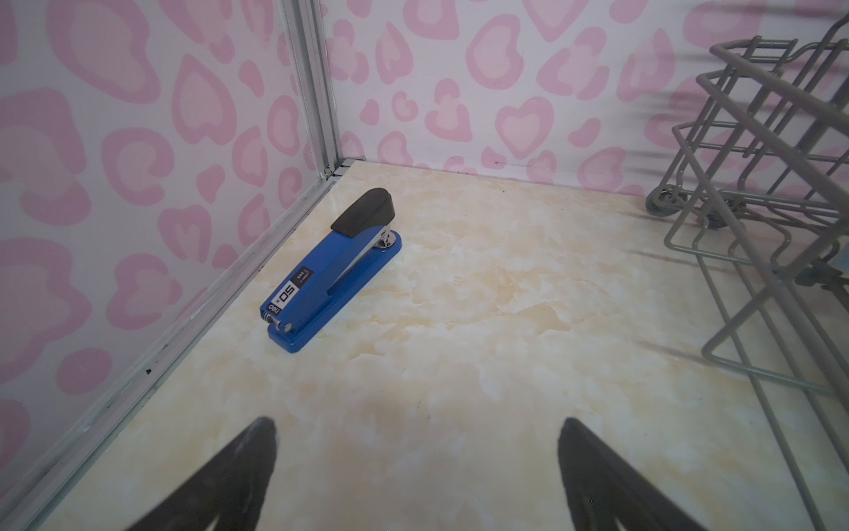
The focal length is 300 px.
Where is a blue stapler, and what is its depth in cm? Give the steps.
Location: (330, 271)
Endpoints: (313, 248), (357, 292)
Size in the image = sqrt((357 - 313)^2 + (292 - 248)^2) = 62 px
True size: about 5.3 cm
Depth = focal length * true size / size in the image = 300 * 5.3 / 62 = 25.6 cm
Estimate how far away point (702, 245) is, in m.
0.306
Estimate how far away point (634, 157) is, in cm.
38.8
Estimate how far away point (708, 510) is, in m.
0.160
